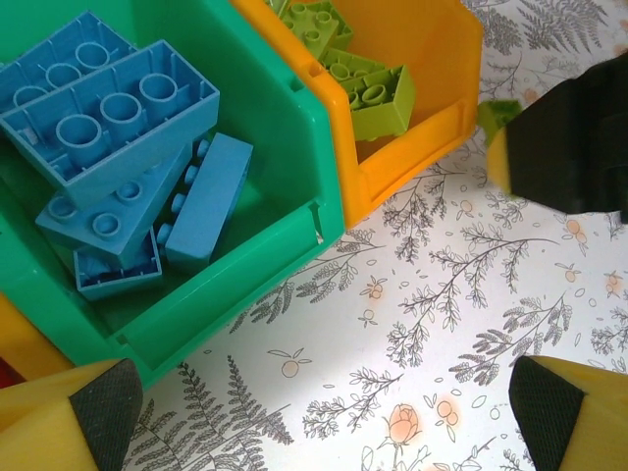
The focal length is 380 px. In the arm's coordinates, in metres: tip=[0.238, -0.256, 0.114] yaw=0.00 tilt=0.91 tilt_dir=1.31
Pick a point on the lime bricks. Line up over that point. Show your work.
Lime bricks: at (377, 98)
Going straight down, the gripper lands at: (259, 390)
Offset right in the picture ≈ 0.041 m
Offset up in the picture ≈ 0.131 m
Picture right, in the arm's axes = (cos(yaw), sin(yaw)) = (cos(0.00), sin(0.00)) = (1.000, 0.000)
Picture up, in the arm's axes = (-sin(yaw), cos(yaw)) = (0.000, 1.000)
Move = offset right × picture right + offset up × picture up = 0.041 × (1.000, 0.000) + 0.131 × (0.000, 1.000) = (0.041, 0.131) m
Target = tip + move = (0.238, -0.256) + (0.041, 0.131) = (0.279, -0.125) m
Distance to move = √(0.041² + 0.131²) = 0.137 m
Lined up before the move (within 0.02 m)? 0.137 ≥ 0.02, so no
